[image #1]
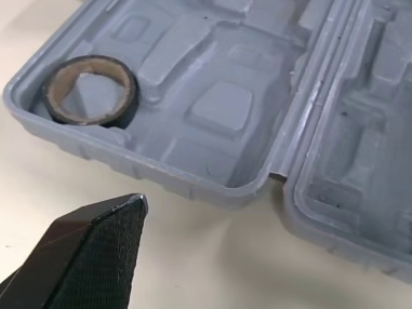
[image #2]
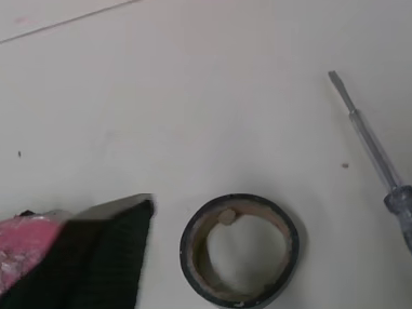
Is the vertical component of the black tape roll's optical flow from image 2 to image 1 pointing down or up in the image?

Up

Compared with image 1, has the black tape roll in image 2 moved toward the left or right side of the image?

Right

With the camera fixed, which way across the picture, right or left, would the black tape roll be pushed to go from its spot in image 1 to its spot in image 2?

Right

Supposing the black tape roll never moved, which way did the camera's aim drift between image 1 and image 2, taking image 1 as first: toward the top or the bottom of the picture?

The top

